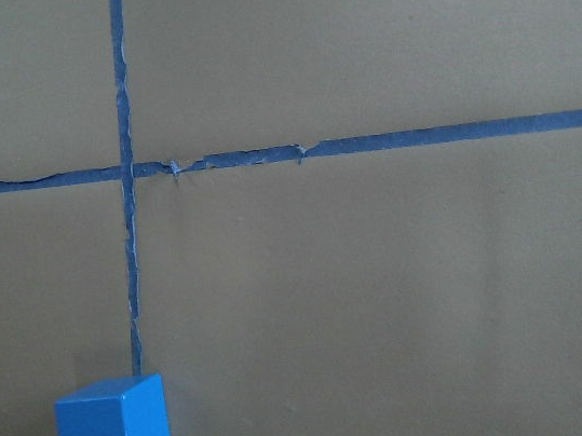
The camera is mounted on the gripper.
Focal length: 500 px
- For my depth test, please say which of the point at 102,149 and the blue block located at 111,425 is the farther object.
A: the point at 102,149 B: the blue block located at 111,425
- A
- the depth at the point at 161,316?
A: 13.5 inches B: 25.5 inches
- A
- Estimate how far from the lens the point at 167,76 is.
A: 8.0 inches B: 23.3 inches C: 13.6 inches
- C
- What distance separates the point at 75,305 from the camera?
A: 14.0 inches B: 8.3 inches
- A
- From the camera, how far is the point at 469,59?
A: 21.7 inches B: 70.8 inches C: 12.0 inches D: 39.2 inches
- C
- Could you estimate how far the point at 220,344 is from the camera?
A: 13.1 inches B: 79.4 inches C: 43.5 inches D: 23.9 inches
- A
